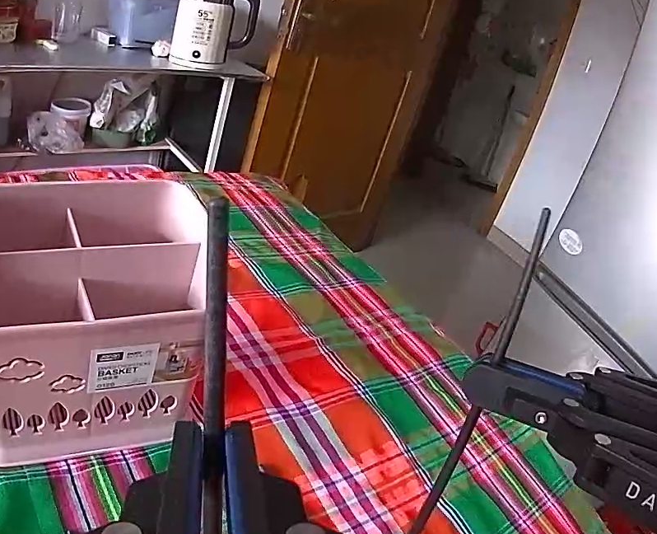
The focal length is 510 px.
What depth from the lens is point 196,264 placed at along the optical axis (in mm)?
295

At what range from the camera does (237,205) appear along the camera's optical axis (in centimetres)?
62.4

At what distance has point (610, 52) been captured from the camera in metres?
2.281

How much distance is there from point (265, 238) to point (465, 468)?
1.091ft

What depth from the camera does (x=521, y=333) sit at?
44.20 inches

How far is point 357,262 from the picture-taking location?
1.994 feet

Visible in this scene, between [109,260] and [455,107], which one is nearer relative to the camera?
[109,260]

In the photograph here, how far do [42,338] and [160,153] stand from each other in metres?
1.489

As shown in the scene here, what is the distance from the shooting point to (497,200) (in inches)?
119.04

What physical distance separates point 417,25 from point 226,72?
0.823 metres

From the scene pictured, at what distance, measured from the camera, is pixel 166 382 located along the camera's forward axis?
0.920 feet

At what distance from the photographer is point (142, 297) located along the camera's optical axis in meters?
0.286

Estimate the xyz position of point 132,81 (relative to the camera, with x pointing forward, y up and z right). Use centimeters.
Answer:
(129.9, 54.2, -53.2)

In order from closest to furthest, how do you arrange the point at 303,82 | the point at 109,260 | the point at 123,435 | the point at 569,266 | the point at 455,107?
the point at 109,260, the point at 123,435, the point at 569,266, the point at 303,82, the point at 455,107

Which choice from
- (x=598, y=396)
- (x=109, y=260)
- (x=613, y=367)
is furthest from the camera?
(x=613, y=367)

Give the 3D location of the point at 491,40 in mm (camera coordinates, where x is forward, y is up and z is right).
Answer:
(3423, 1683, 1296)

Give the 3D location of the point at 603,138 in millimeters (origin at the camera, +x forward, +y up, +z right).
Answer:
(918, 267, 584)

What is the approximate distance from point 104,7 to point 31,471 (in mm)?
1517

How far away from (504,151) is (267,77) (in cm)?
305.8

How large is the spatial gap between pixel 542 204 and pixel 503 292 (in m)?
0.656

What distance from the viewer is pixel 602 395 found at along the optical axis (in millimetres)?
200

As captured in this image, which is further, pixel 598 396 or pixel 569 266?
pixel 569 266
